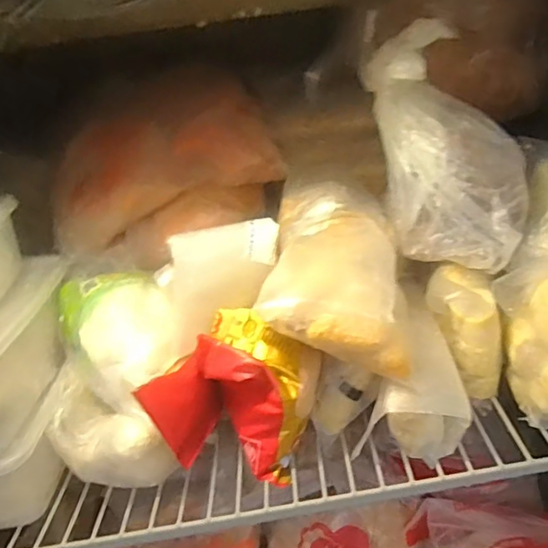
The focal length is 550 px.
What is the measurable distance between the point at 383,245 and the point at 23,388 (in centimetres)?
27.0

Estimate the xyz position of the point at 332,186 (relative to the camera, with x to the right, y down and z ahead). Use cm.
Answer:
(4.8, -6.3, 45.8)

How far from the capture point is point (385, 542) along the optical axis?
473mm

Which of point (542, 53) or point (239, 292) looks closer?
point (239, 292)

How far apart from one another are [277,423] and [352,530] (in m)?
0.196

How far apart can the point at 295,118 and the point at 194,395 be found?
0.943ft

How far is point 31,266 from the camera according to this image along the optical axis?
476 mm

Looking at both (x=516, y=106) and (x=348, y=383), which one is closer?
(x=348, y=383)

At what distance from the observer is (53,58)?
0.805 m

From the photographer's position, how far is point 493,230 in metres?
0.390

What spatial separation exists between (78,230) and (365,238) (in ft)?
0.853

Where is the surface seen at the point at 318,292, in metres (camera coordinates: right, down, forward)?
(0.028, 0.015, 0.336)

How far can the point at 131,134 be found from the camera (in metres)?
0.509

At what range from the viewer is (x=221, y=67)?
60.6cm

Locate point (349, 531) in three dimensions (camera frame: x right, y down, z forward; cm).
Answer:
(7.2, 24.7, 48.4)

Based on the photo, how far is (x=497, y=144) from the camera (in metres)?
0.394

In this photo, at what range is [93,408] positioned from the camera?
1.327ft

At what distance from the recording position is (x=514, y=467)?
13.39 inches

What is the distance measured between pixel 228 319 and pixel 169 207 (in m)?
0.152

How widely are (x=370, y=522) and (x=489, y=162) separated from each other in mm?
327
